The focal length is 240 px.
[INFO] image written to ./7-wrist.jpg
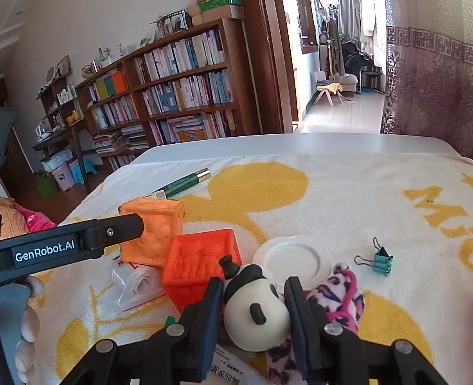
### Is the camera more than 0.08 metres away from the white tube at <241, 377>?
yes

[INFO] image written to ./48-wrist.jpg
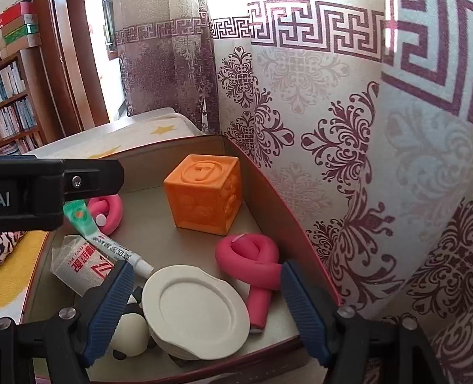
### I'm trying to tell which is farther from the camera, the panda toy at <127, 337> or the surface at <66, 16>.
Farther: the surface at <66, 16>

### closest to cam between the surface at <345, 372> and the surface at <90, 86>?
It's the surface at <345, 372>.

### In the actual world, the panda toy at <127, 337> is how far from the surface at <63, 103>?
About 1.672 metres.

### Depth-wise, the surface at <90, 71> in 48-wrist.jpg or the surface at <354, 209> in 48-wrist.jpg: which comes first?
The surface at <354, 209> in 48-wrist.jpg, by the look of it.

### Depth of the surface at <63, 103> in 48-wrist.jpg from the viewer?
1.221 metres or so.

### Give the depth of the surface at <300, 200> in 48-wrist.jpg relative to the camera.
I'd say 0.295 metres.

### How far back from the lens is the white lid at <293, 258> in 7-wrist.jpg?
About 0.195 metres.

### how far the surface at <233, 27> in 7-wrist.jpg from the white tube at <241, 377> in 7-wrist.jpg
My estimate is 1.440 metres.

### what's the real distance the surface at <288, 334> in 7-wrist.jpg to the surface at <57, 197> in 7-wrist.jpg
Looks like 3.254 metres.

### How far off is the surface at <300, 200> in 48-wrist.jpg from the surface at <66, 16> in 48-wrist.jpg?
Approximately 1.854 metres.

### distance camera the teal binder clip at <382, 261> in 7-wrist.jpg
Its depth is about 0.168 metres.

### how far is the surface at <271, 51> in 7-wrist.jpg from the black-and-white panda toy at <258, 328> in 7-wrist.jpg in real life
Best guess: 1.473 metres.

